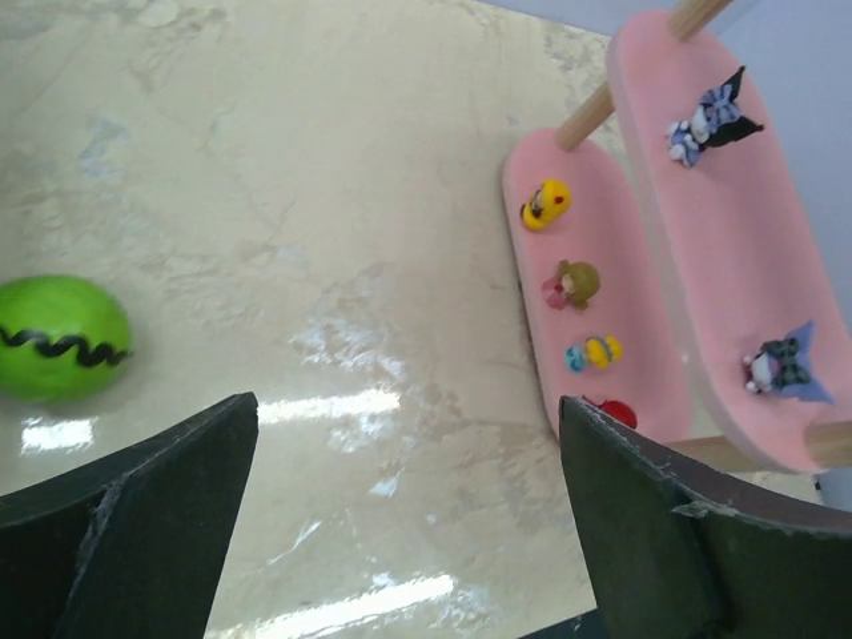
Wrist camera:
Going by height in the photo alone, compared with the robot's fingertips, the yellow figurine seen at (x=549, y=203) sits higher.
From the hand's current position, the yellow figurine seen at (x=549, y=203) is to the right.
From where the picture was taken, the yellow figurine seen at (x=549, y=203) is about 19.3 inches away.
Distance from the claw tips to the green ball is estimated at 10.0 inches.
